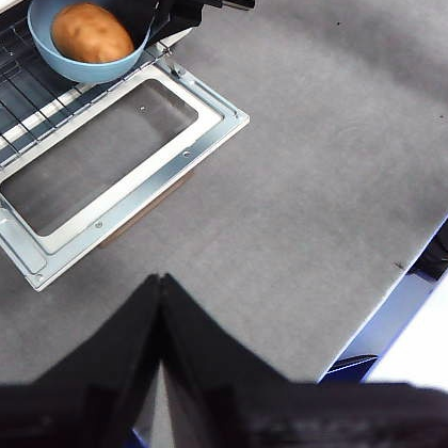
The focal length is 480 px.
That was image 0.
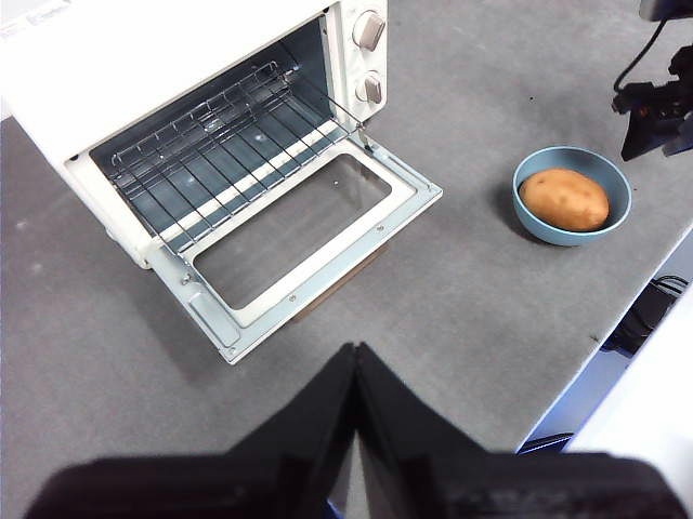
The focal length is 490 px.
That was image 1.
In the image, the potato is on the right.
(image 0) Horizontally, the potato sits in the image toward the left.
